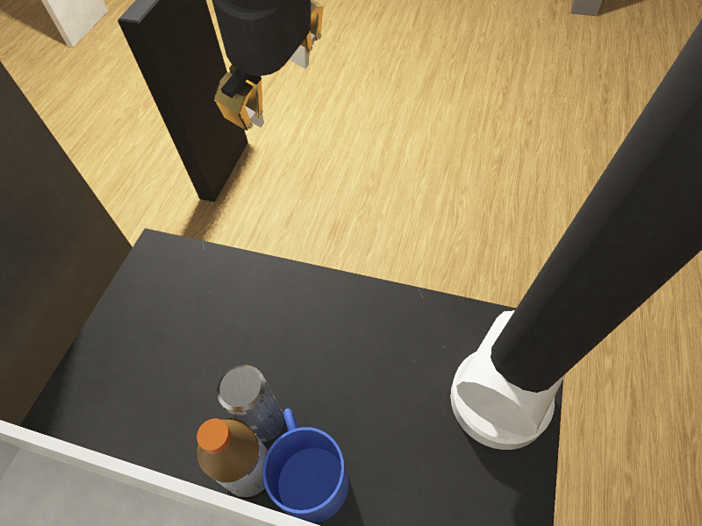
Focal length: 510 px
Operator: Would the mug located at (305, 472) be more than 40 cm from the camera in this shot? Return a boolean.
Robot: True
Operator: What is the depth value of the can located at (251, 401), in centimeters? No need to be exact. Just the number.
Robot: 54
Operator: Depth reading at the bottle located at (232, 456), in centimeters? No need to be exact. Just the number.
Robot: 51
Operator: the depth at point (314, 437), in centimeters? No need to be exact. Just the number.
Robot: 60
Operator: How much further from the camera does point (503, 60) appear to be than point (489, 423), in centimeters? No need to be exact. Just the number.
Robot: 154
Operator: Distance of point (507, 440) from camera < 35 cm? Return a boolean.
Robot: False
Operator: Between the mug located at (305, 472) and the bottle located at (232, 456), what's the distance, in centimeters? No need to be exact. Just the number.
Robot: 15
